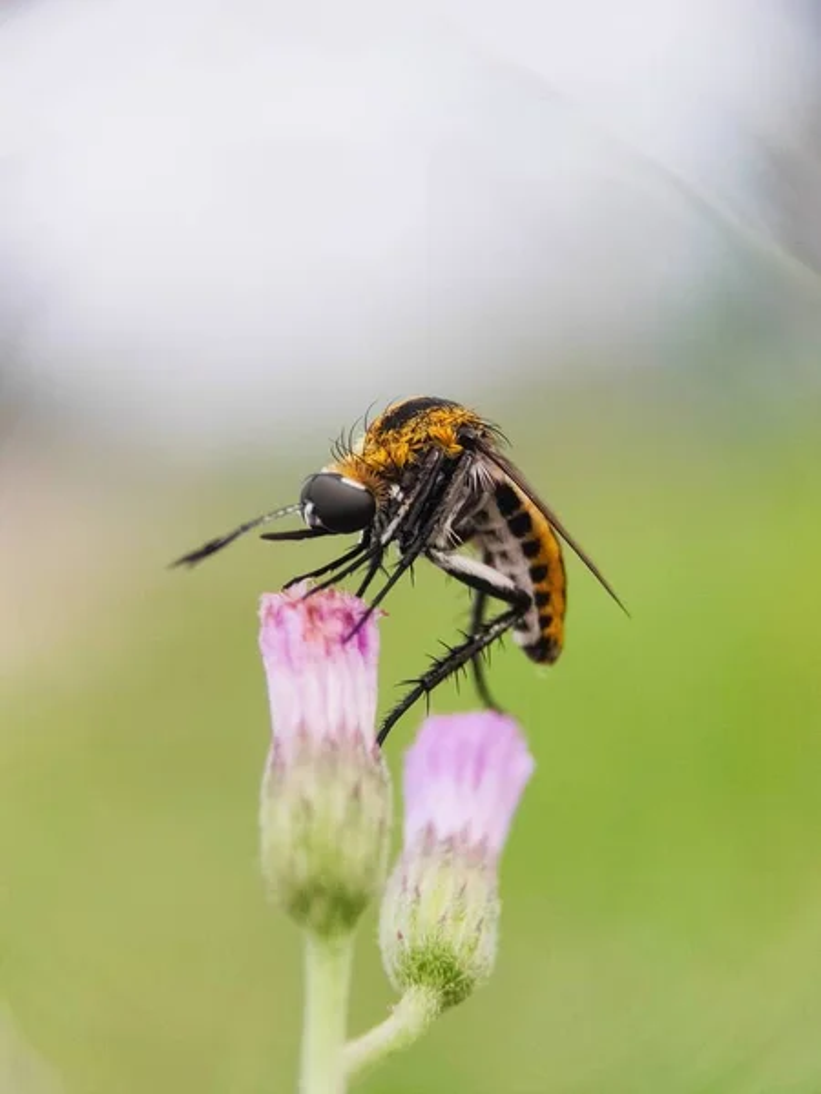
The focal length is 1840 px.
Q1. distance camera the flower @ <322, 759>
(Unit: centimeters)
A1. 5.1 centimeters

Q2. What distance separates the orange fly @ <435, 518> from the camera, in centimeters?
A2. 6.2 centimeters

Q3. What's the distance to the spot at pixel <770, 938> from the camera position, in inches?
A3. 2.8 inches

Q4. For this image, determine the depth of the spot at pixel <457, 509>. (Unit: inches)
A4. 2.5 inches

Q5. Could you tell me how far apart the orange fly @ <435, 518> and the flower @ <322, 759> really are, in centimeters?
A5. 1.3 centimeters

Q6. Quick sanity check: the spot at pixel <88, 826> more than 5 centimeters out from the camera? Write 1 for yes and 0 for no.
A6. 1

